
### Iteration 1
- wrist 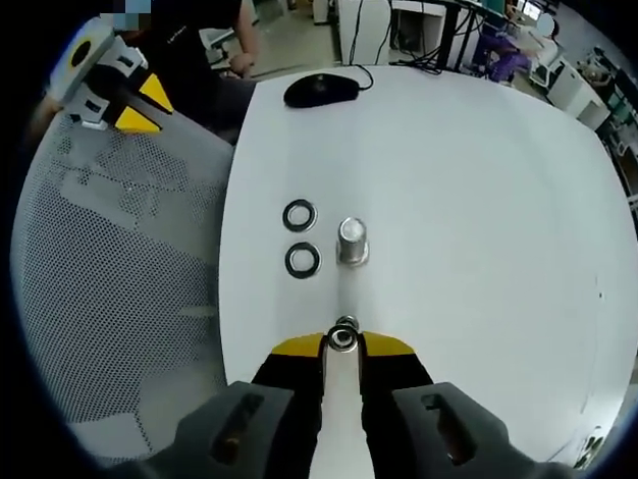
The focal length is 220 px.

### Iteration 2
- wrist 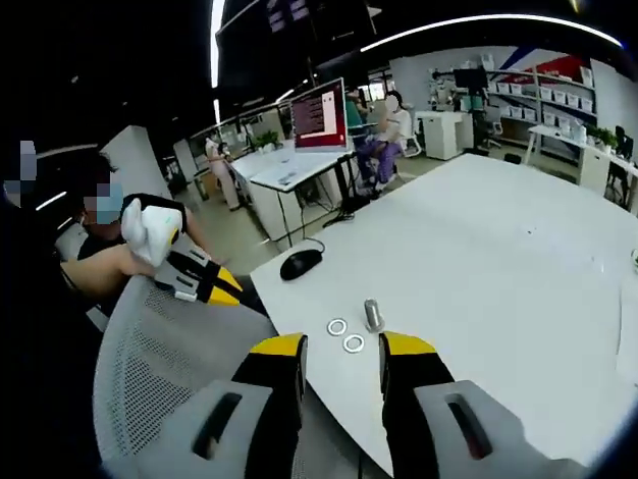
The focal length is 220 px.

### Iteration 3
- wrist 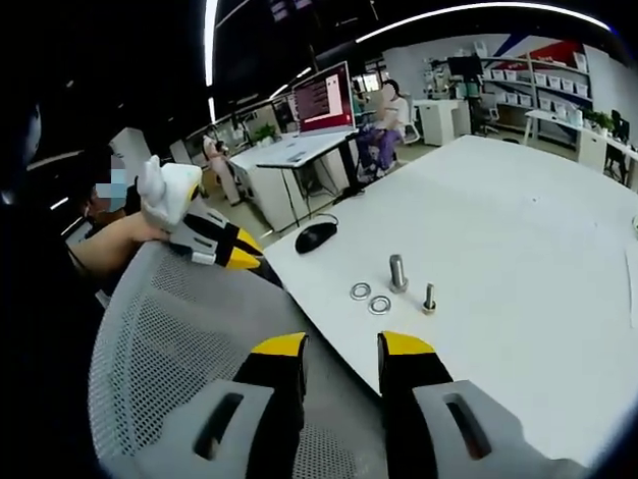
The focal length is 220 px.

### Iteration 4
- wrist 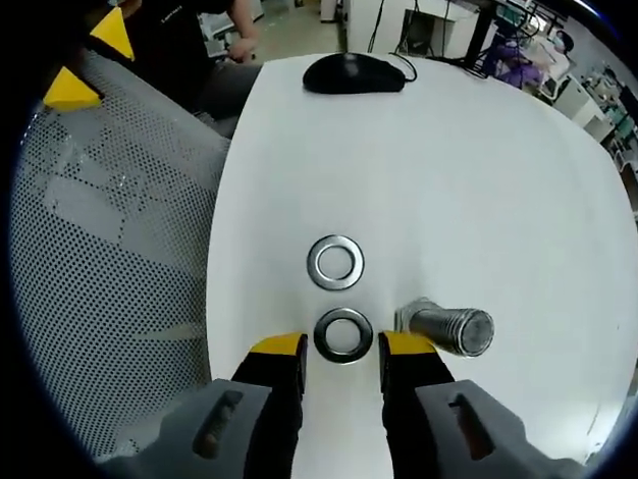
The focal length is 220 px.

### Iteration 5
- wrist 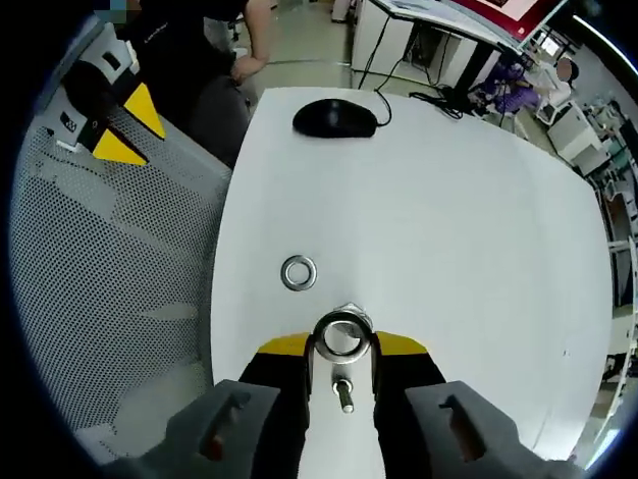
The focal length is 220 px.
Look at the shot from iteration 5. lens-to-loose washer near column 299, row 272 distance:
0.213 m
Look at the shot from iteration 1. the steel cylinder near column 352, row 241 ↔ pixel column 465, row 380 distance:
0.186 m
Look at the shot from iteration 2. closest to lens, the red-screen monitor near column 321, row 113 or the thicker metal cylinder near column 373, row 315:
the thicker metal cylinder
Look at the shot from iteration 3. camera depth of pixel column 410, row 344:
0.085 m
